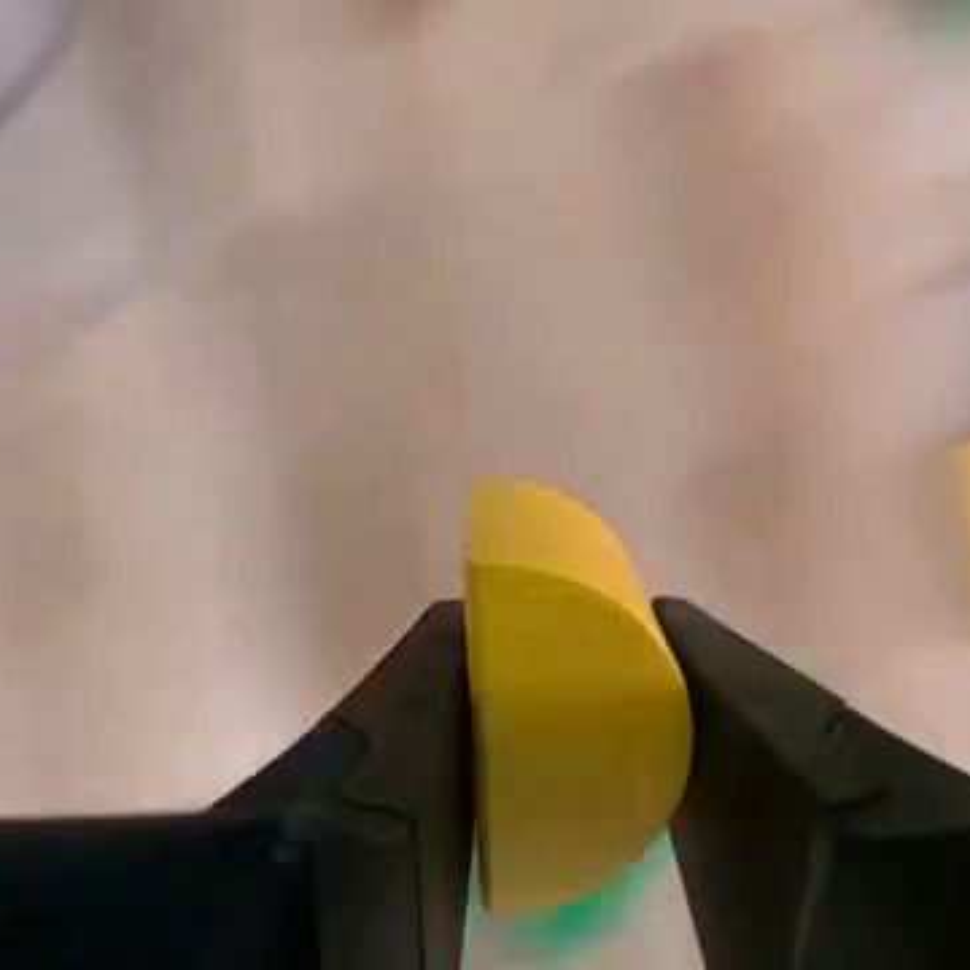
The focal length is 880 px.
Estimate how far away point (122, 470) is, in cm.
22.5
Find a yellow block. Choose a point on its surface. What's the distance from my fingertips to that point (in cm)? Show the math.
Where the fingertips would meet: pixel (575, 637), depth ≈ 10.9 cm
Yellow block: pixel (569, 672), depth ≈ 8.1 cm
Ahead = object depth - fingertip depth = 8.1 - 10.9 = -2.8 cm
Right of the fingertips ≈ -0.3 cm
Down from the fingertips ≈ -0.2 cm
Total distance = sqrt(ahead^2 + right^2 + down^2) = sqrt((-2.8)^2 + (-0.3)^2 + (-0.2)^2) = 2.8 cm
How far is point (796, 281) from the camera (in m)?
0.257
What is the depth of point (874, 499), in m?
0.257
